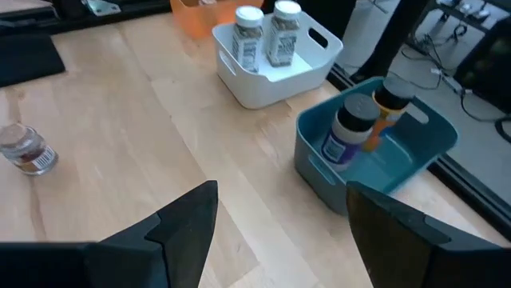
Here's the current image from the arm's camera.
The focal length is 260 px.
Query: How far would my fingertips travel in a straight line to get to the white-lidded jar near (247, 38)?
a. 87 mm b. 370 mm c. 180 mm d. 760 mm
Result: b
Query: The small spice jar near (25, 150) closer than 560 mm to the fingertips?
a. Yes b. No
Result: a
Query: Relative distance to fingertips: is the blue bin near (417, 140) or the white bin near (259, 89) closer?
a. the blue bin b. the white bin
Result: b
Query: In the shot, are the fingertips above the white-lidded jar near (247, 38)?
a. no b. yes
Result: a
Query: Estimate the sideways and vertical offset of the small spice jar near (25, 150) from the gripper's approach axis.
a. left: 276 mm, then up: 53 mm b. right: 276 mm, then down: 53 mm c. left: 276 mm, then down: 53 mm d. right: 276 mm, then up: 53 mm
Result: c
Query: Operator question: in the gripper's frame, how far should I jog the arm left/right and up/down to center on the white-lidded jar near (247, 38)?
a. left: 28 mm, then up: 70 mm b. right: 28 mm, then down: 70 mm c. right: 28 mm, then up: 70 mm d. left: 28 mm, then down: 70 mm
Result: a
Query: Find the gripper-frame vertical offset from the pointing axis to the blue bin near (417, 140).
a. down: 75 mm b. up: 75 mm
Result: a
